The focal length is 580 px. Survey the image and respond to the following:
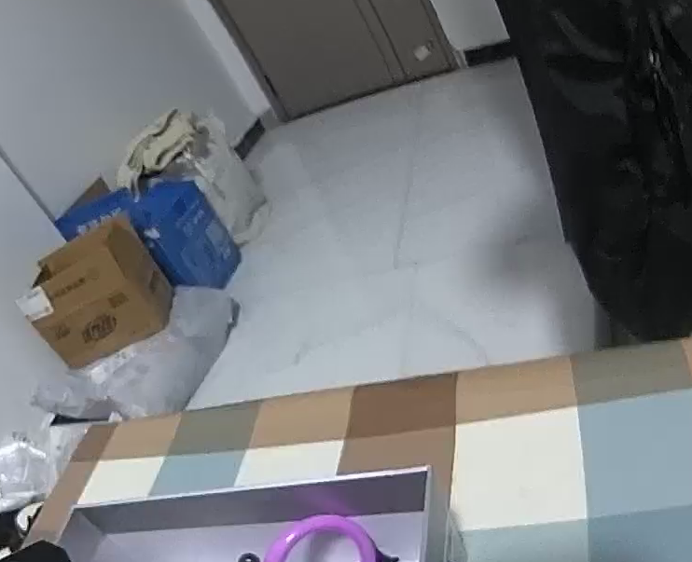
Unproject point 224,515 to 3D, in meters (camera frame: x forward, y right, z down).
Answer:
(0.225, -0.050, 0.099)

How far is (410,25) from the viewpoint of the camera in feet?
7.321

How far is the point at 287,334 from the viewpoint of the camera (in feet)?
3.907

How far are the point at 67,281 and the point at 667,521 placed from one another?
111.8cm

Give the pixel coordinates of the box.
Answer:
(248, 498)

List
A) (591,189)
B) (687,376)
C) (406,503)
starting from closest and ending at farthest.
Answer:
1. (406,503)
2. (687,376)
3. (591,189)

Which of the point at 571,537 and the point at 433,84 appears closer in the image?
the point at 571,537

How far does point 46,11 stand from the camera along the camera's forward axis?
1446 millimetres

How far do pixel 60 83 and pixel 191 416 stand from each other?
4.744 feet

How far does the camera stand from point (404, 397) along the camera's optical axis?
0.312 meters

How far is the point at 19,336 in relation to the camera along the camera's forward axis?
1121 millimetres

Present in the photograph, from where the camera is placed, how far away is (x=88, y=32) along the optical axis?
5.292 ft

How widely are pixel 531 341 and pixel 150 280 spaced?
2.521ft

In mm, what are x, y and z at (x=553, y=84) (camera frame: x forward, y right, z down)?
(372, 148, -143)

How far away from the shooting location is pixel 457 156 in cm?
159.8

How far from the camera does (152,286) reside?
1.176 m

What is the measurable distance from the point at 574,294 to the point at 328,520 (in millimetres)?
870
